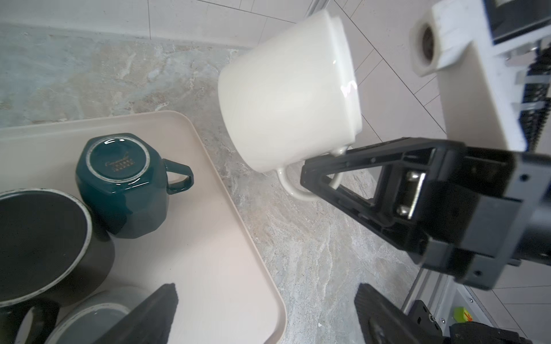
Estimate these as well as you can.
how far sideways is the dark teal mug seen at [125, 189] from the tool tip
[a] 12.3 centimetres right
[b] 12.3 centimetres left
[b]

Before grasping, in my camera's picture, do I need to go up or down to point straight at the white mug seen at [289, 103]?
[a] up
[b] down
[a]

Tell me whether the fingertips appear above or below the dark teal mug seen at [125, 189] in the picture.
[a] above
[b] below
[b]

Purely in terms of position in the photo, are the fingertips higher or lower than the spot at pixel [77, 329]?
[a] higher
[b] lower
[a]

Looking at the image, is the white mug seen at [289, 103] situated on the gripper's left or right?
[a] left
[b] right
[b]

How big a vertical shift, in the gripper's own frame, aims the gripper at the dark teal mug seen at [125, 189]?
0.7 centimetres up

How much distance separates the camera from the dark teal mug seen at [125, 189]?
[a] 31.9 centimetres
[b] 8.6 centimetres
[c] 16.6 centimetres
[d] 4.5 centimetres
[c]

